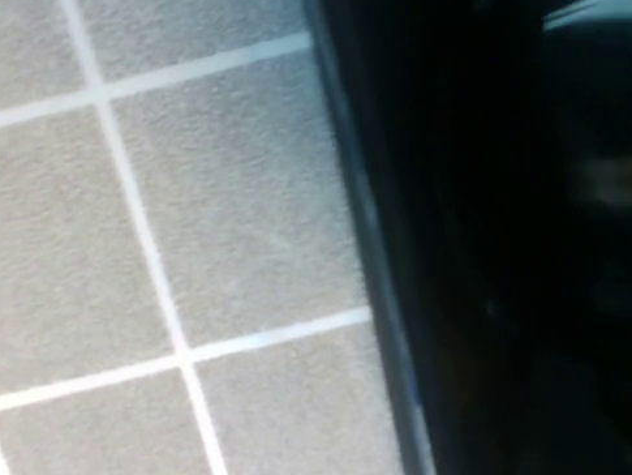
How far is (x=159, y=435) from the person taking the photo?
0.143 metres

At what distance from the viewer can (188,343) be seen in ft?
0.460

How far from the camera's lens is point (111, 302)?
139 mm

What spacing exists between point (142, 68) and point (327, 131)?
0.033 meters

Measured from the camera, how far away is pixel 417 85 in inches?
4.70

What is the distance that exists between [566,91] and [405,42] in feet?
0.083

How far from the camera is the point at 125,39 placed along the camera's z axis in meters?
0.131

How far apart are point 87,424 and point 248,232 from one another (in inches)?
1.84

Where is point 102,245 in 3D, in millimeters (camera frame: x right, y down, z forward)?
(-37, 1, 137)

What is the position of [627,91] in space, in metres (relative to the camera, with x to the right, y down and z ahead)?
(0.046, -0.022, 0.118)

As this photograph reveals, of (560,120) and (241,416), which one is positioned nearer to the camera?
(560,120)

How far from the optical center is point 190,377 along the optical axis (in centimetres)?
14.1

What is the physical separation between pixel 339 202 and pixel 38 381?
0.064 meters

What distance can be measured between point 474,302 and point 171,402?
5.8cm

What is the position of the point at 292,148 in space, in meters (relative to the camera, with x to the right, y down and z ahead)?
(-0.004, -0.015, 0.133)

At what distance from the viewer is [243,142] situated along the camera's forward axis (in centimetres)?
13.4

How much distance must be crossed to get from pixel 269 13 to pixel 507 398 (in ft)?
0.237

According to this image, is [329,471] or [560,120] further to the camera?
[329,471]

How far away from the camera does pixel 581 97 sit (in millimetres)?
119

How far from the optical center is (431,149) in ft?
0.399
